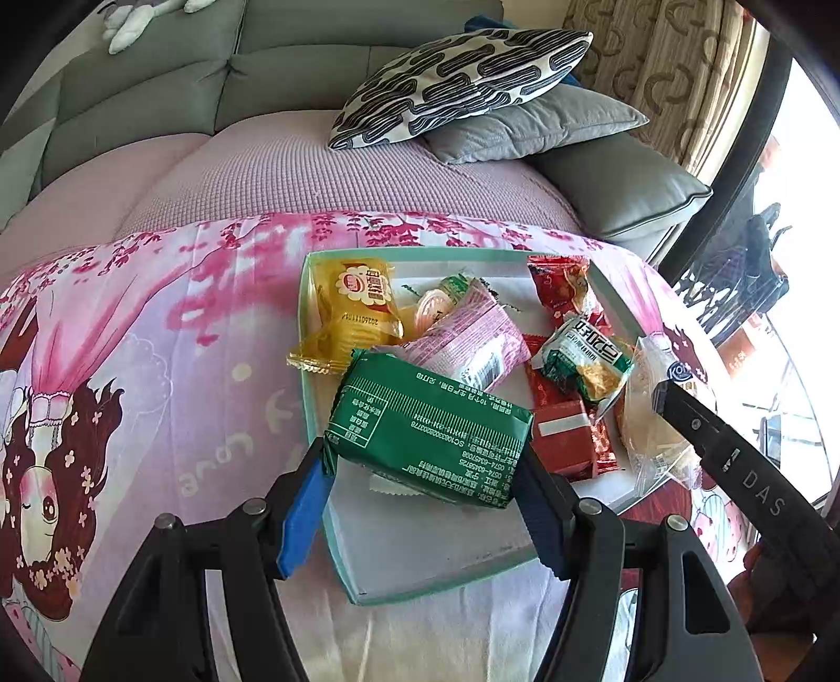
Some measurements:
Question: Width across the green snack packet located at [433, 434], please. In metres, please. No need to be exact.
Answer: It's about 0.04 m across.

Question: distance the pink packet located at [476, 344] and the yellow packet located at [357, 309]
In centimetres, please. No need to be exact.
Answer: Close to 7 cm.

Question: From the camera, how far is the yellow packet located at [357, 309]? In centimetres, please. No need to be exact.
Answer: It's roughly 17 cm from the lens.

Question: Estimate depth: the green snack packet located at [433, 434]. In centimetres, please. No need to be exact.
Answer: Roughly 10 cm from the viewpoint.

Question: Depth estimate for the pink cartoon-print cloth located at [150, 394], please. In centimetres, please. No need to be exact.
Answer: The depth is 16 cm.

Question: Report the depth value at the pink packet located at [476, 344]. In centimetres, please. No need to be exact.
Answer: 16 cm.

